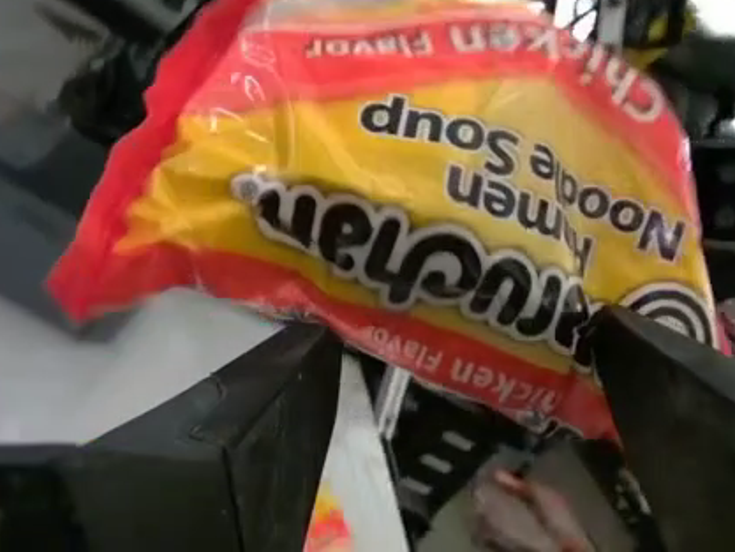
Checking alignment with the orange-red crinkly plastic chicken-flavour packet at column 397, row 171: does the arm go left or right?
left
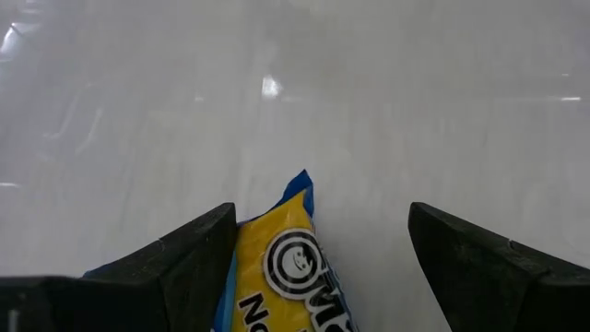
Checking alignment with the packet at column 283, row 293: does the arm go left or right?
left
